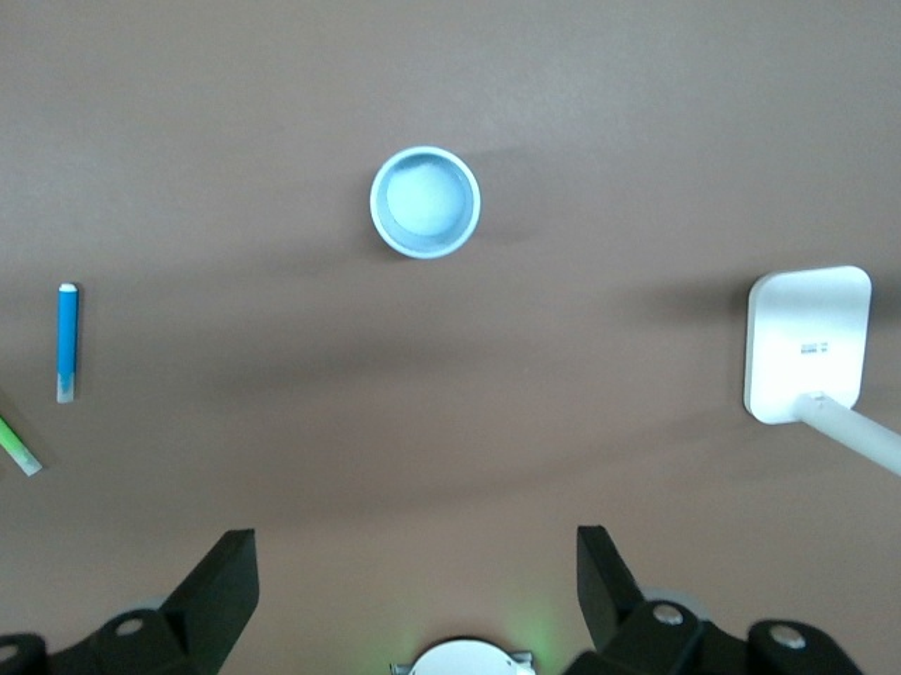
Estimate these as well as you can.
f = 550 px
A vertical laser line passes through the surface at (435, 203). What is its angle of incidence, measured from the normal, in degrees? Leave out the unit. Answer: 8
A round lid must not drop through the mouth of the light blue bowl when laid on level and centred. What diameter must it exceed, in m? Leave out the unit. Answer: 0.081
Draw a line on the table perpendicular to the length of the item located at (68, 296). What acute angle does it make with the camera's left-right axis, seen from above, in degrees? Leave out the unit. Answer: 13
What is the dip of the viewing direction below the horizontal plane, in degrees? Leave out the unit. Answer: 73
